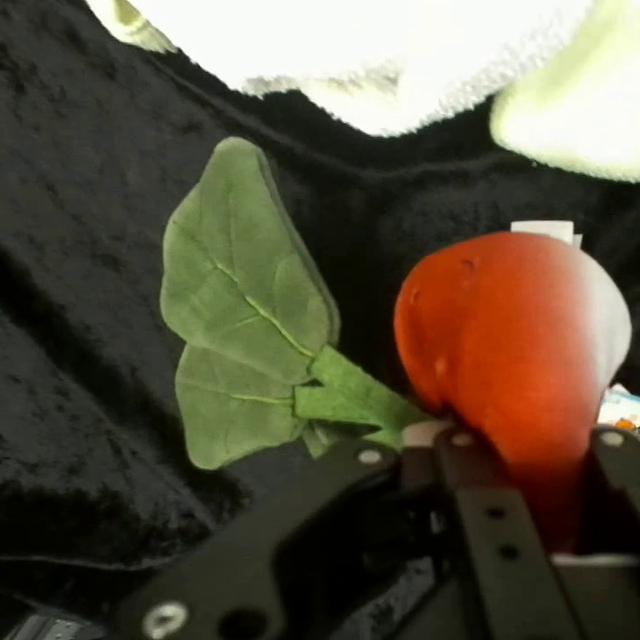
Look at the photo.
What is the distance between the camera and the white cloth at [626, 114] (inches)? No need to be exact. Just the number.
8
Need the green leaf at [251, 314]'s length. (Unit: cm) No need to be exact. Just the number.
10
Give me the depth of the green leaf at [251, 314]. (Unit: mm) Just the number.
198
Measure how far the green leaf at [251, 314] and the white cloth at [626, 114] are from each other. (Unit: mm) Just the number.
133
